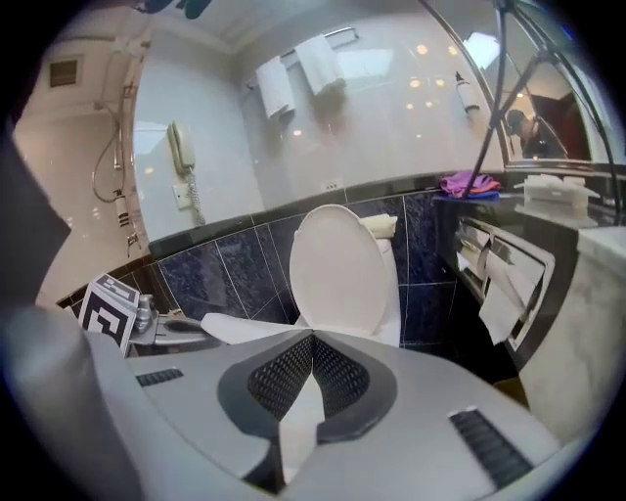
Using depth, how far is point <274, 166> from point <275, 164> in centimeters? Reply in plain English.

A string stretched from point <274, 166> to point <275, 164> would measure 1.1 centimetres.

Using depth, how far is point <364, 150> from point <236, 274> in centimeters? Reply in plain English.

A string stretched from point <364, 150> to point <236, 274> would measure 75.2 centimetres.

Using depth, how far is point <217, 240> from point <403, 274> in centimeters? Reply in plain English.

A string stretched from point <217, 240> to point <403, 274> would measure 82.2 centimetres.

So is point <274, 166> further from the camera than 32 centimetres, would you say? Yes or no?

yes

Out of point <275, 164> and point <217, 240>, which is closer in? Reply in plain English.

For point <275, 164> versus point <217, 240>, closer to the camera is point <217, 240>.

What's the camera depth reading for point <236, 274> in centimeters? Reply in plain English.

The photo places point <236, 274> at a depth of 61.4 centimetres.

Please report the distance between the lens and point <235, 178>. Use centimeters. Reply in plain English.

Point <235, 178> has a depth from the camera of 61.9 centimetres.

